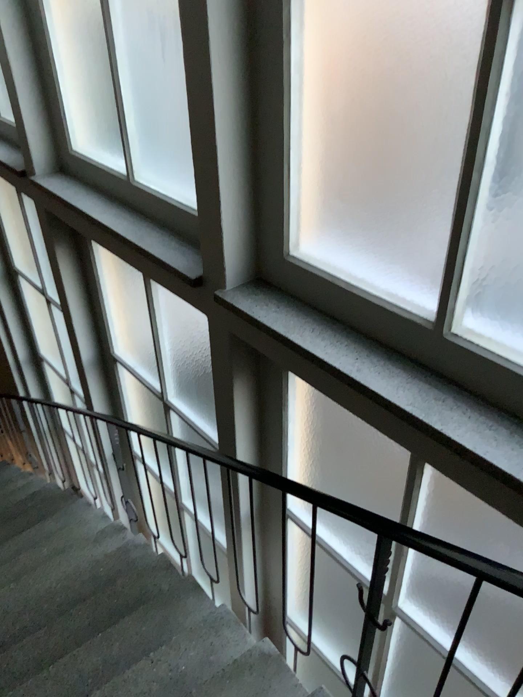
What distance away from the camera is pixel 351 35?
4.74ft

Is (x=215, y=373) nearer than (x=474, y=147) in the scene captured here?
No

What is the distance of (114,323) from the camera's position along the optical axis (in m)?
3.67

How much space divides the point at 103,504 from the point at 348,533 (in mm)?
2120

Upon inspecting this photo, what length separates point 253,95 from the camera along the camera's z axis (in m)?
1.71

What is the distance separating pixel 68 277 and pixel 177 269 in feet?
4.82

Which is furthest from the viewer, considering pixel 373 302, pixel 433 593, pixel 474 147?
pixel 433 593

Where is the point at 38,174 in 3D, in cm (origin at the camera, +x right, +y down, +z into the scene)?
(-121, -91, 316)

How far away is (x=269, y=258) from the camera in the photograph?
78.7 inches

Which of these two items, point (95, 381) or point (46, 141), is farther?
point (95, 381)

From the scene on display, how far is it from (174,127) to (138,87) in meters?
0.23

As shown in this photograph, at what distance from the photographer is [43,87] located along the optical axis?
2926 millimetres

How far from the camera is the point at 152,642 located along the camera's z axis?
7.99 feet

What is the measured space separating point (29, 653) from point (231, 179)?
7.48 ft

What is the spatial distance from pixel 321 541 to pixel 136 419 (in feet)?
5.39

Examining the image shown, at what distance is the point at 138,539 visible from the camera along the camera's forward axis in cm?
345

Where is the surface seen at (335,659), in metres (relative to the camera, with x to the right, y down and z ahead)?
(0.24, 1.00, 1.83)

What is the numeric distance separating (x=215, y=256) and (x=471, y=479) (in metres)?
1.08

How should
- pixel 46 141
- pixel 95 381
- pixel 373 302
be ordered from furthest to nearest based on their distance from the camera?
pixel 95 381, pixel 46 141, pixel 373 302

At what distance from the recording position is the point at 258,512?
2.77 m

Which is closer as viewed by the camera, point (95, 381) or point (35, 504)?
point (95, 381)

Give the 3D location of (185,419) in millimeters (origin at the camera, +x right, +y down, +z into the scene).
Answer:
(-409, 427, 3154)

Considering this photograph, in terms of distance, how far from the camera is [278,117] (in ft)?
5.67
